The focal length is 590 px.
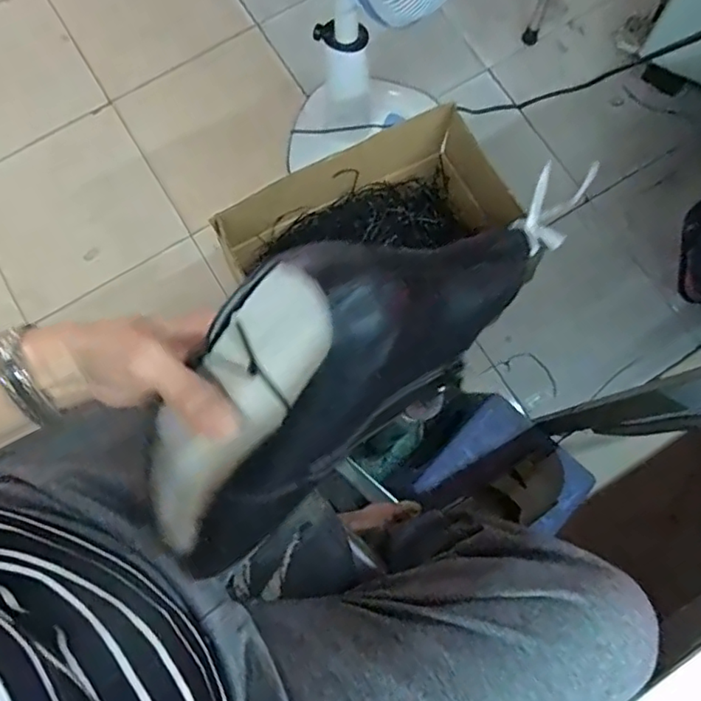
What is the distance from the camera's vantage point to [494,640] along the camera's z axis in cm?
40.4

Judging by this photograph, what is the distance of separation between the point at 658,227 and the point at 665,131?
8.90 inches

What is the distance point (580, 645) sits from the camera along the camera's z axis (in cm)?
38.9

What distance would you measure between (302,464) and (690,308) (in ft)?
4.208

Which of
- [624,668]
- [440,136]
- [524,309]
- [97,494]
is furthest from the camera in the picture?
[524,309]

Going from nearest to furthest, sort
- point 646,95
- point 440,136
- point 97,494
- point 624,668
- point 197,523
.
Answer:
point 197,523 < point 624,668 < point 97,494 < point 440,136 < point 646,95

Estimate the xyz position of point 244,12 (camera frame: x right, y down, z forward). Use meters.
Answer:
(-0.263, -0.839, 1.463)

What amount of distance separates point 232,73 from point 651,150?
1016 mm

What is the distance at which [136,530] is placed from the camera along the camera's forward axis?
42.8 cm

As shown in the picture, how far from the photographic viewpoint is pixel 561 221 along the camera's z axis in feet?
4.247

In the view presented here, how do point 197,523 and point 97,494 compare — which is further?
point 97,494

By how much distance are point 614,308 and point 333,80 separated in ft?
2.462

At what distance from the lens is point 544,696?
0.386 meters

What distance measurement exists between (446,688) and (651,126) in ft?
4.553

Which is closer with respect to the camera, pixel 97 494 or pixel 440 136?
pixel 97 494

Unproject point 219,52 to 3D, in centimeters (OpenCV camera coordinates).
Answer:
(-32.1, -72.9, 144.5)

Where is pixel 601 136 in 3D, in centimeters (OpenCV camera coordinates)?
(59.5, -50.7, 139.7)

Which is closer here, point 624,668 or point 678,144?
point 624,668

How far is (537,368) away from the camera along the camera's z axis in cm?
123.6

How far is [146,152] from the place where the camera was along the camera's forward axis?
1.405 meters

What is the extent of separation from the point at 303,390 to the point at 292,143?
1221 mm

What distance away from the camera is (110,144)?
4.629 feet

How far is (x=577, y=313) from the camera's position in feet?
4.054
